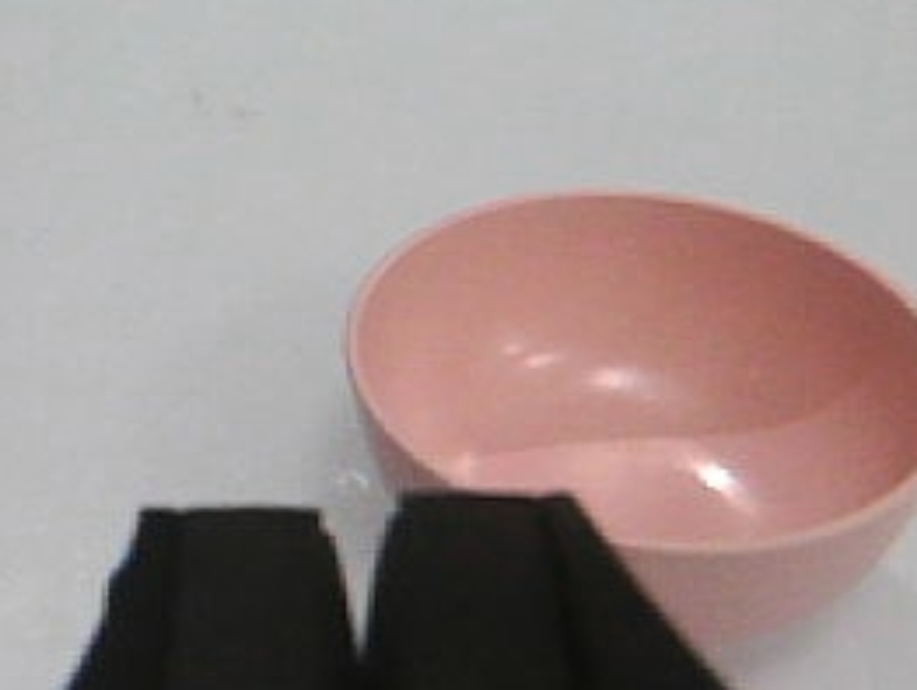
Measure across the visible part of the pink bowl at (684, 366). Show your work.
Actual size ≈ 13.4 cm
Opposite edges: (397, 252), (904, 521)
Size in pixels = sqrt((904 - 397)^2 + (521 - 252)^2) = 574 px
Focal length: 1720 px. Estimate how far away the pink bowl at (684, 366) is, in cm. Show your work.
Distance from the camera = focal length * actual size / size in pixels = 1720 * 13.4 / 574 = 40.2 cm
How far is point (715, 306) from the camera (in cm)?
44.1
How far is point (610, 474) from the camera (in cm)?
42.6
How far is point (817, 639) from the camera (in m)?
0.390
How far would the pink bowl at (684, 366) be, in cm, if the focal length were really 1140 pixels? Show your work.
Distance from the camera = focal length * actual size / size in pixels = 1140 * 13.4 / 574 = 26.6 cm
